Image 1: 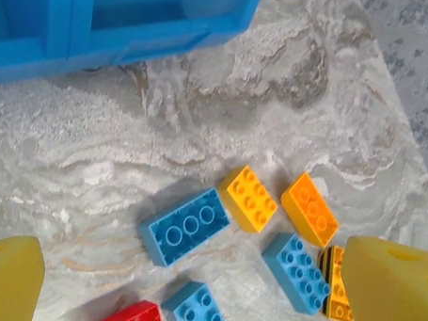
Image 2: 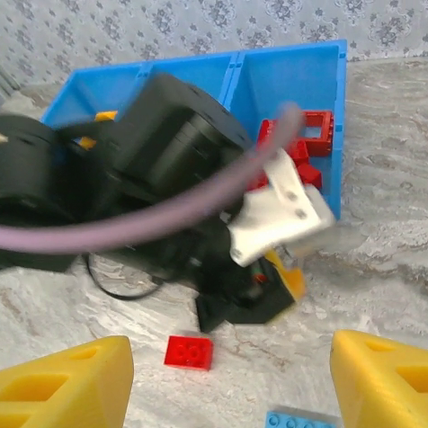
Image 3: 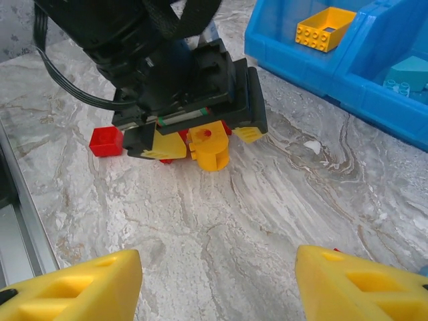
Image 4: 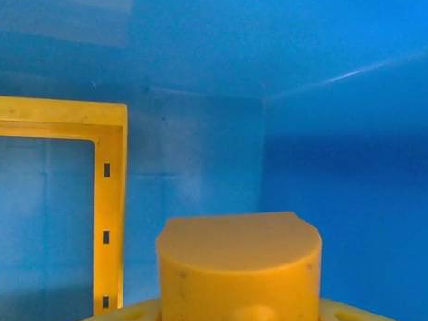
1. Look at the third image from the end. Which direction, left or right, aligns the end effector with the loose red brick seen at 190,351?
Left
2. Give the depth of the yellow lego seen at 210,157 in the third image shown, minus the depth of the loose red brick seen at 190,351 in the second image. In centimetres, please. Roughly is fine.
-11 cm
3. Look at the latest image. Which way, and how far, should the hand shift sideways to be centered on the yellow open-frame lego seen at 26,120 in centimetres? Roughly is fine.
Left by 6 cm
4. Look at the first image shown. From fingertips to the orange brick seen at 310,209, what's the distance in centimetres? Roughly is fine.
27 cm
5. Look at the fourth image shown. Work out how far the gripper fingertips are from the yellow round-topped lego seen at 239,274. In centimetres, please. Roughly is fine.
4 cm
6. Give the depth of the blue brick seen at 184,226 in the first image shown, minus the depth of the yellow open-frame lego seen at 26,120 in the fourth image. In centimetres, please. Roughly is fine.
17 cm
